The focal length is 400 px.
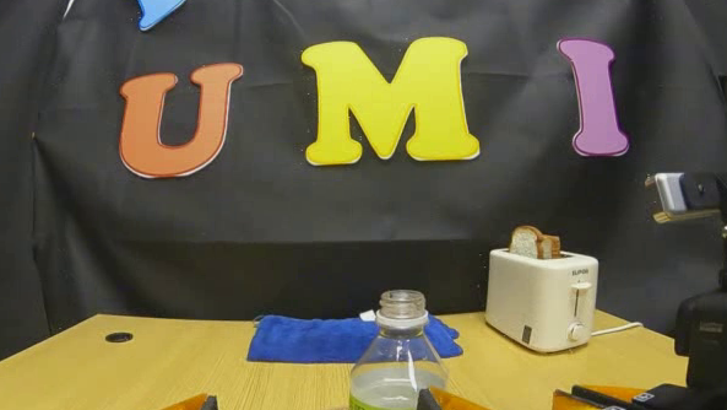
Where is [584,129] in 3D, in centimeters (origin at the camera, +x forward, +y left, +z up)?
(73.0, -47.4, 19.0)

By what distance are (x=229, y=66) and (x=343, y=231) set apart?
460 millimetres

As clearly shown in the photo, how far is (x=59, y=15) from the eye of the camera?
2.396 ft

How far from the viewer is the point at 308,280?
0.70 metres

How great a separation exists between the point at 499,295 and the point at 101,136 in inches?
34.90

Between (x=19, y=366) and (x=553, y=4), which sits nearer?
(x=19, y=366)

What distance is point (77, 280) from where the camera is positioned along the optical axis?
66.8cm

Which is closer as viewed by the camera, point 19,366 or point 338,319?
point 19,366

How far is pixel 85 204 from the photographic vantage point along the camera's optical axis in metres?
0.69

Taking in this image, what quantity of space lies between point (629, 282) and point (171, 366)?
0.88 metres

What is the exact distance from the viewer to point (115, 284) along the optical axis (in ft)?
2.25

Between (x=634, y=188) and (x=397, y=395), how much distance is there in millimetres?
841

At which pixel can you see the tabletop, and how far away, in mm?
[43,409], 267 mm

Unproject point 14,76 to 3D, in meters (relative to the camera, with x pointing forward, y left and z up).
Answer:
(0.602, 0.801, 0.382)

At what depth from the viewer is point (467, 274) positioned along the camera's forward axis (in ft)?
2.36

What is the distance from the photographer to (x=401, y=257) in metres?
0.71

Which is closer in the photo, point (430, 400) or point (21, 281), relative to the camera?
point (430, 400)

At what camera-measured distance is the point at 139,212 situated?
0.69 meters
